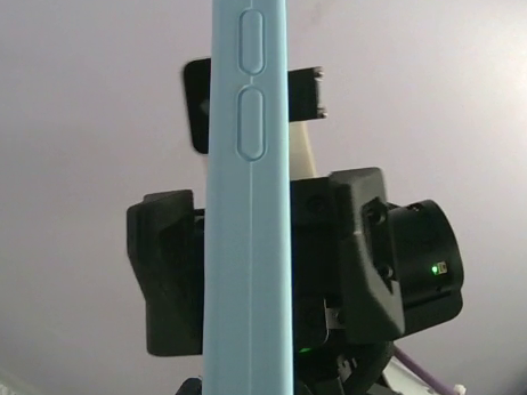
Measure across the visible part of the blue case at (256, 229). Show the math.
Real size ≈ 1.2 cm
Endpoints: (205, 229), (289, 229)
Size in the image = 289 - 205 = 84 px
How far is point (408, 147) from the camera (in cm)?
59.5
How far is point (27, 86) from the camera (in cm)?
57.3
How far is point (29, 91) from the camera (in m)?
0.575
